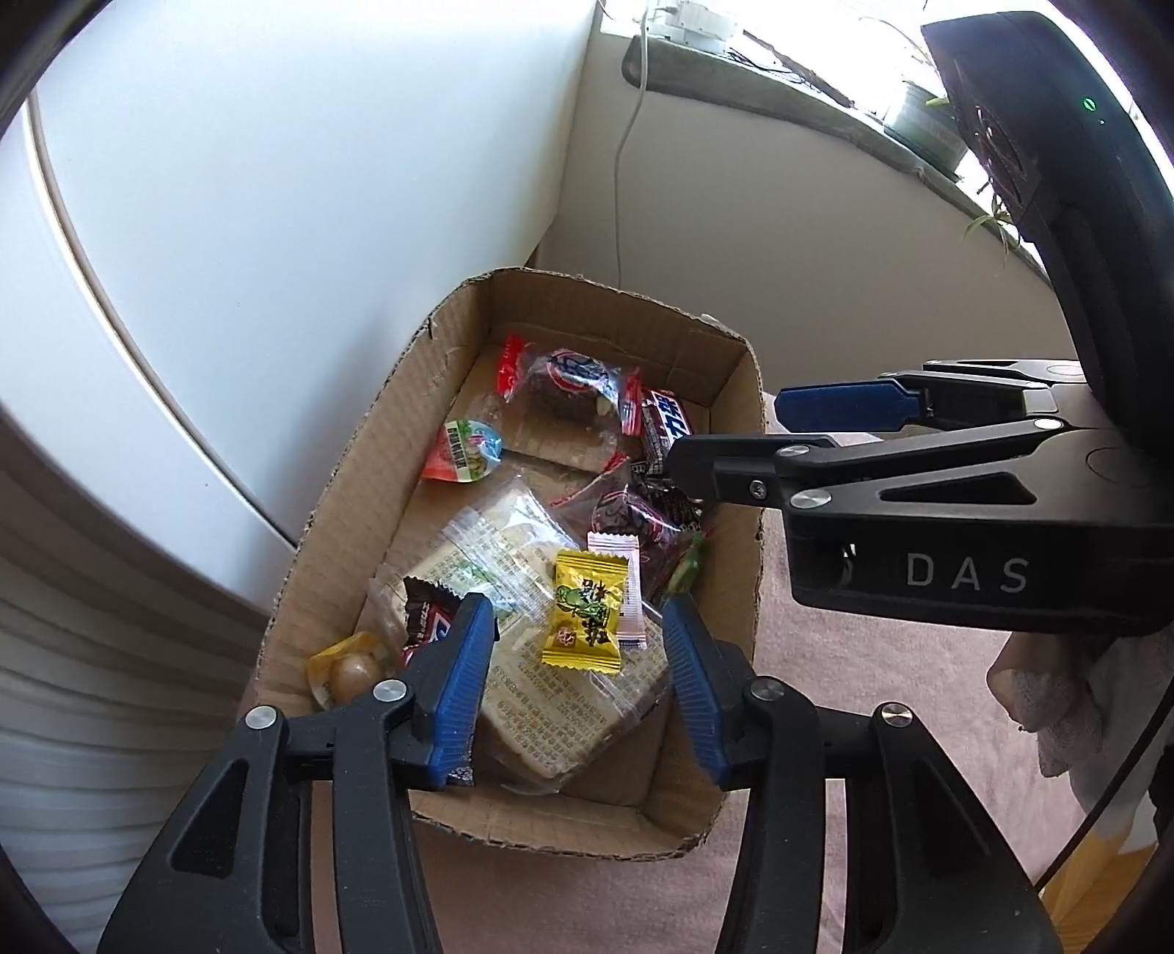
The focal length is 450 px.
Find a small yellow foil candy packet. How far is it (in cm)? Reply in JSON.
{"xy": [588, 581], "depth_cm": 17.0}
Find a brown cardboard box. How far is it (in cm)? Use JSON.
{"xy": [646, 800], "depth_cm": 17.3}
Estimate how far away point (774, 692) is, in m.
0.07
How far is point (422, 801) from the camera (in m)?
0.12
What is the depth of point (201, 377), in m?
0.11
